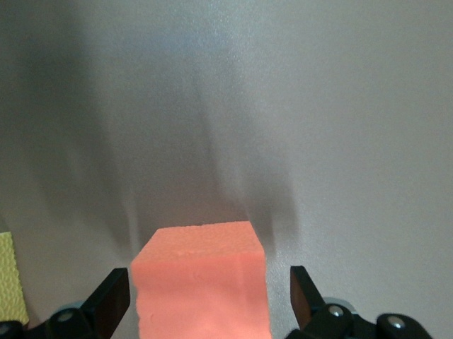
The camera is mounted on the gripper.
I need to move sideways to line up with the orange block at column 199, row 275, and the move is 0.003 meters to the left.
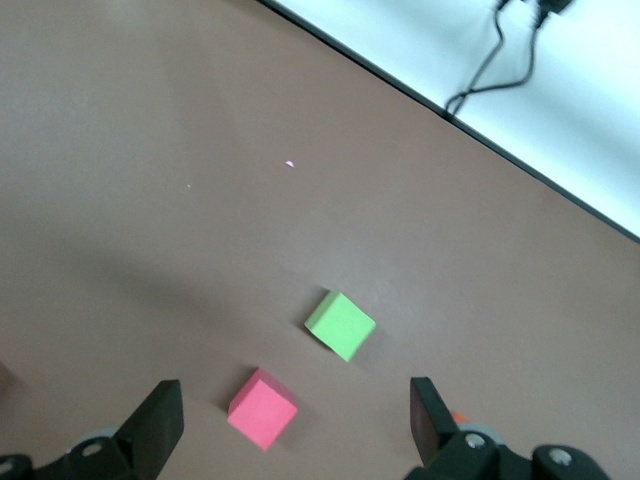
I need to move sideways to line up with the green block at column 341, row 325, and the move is 0.037 meters to the right.
